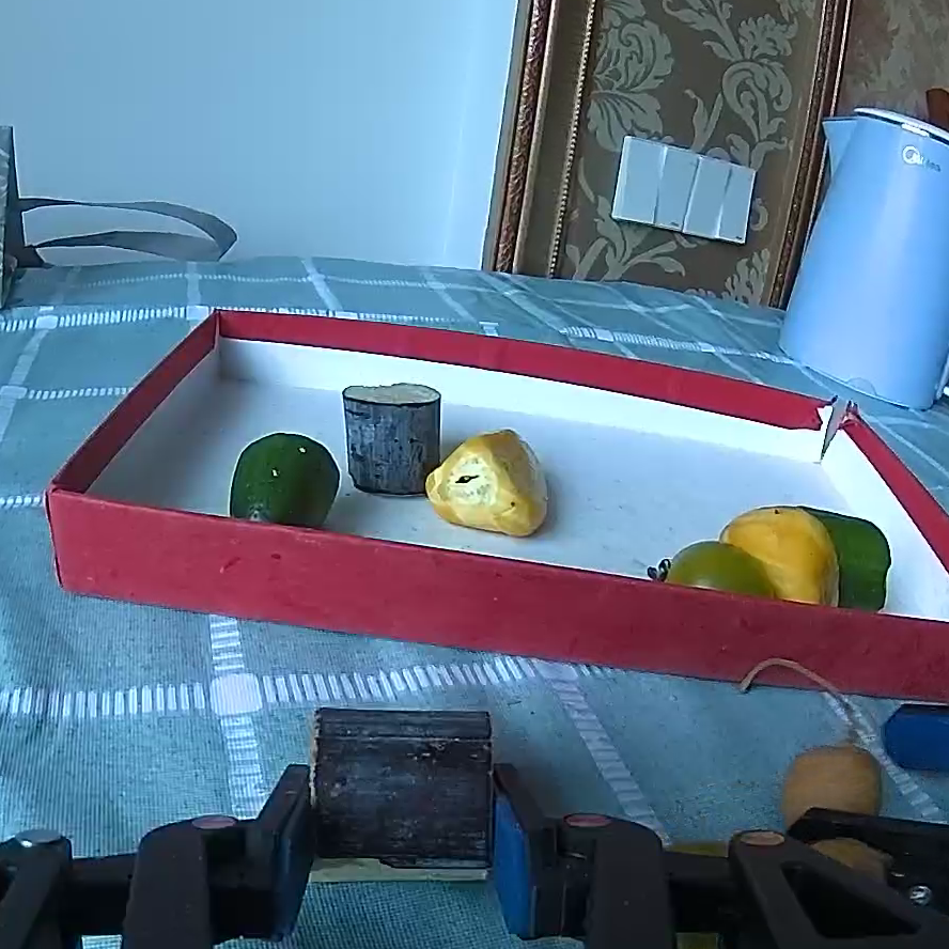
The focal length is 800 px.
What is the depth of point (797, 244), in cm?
79.0
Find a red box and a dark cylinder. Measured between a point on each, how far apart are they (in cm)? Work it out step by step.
Red box: pixel (138, 520), depth ≈ 20.3 cm
Dark cylinder: pixel (393, 433), depth ≈ 27.4 cm
Difference in the image plane ≈ 7.6 cm
Depth difference = 27.4 - 20.3 = 7.1 cm
Distance = √(difference in the image plane² + depth difference²) = √(7.6² + 7.1²) = 10.4 cm
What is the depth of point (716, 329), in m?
0.597
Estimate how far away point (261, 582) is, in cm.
21.3
